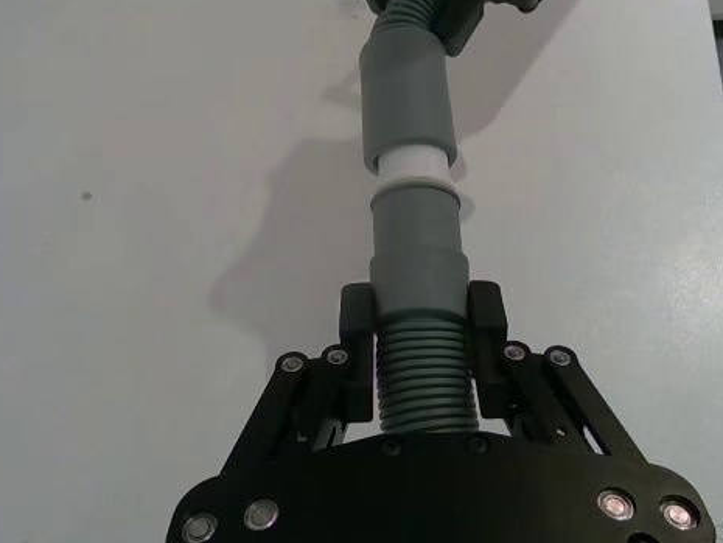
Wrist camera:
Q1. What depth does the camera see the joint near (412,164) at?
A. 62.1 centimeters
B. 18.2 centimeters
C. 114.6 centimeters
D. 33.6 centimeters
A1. B. 18.2 centimeters

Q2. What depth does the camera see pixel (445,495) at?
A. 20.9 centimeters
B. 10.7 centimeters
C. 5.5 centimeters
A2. B. 10.7 centimeters

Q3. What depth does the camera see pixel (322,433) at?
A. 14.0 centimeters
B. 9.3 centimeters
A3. A. 14.0 centimeters

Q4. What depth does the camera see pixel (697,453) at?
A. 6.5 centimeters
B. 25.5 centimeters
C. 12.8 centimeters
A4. B. 25.5 centimeters

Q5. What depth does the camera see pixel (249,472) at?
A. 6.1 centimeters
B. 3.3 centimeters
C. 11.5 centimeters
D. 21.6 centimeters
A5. C. 11.5 centimeters

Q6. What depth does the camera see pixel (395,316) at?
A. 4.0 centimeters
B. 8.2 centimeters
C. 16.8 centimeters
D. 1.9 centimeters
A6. C. 16.8 centimeters

